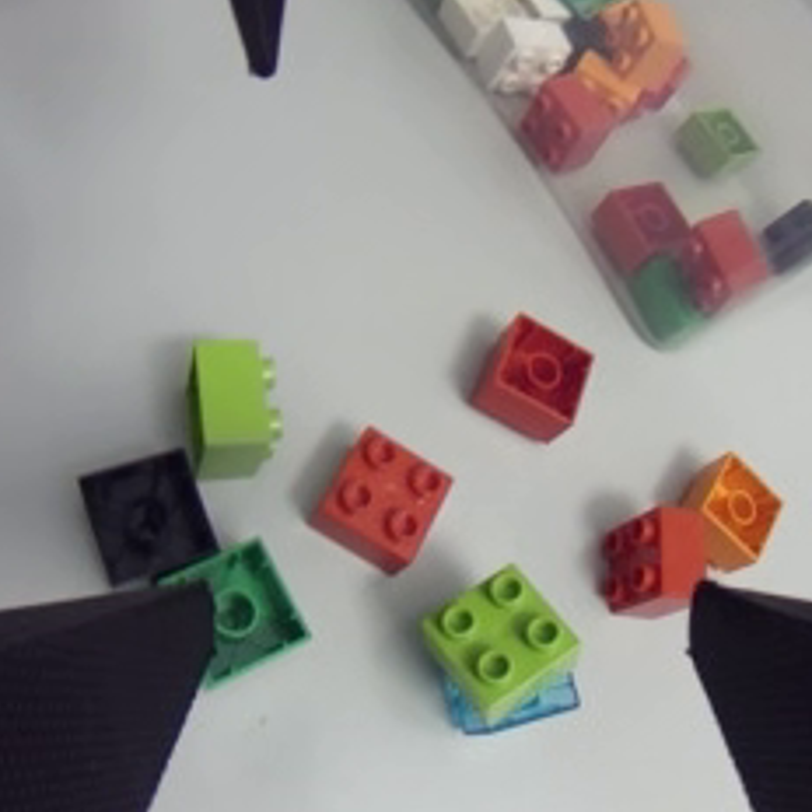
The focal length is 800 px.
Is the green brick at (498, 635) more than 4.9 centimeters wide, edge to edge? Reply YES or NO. NO
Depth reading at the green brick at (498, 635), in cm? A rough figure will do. About 21 centimeters from the camera.
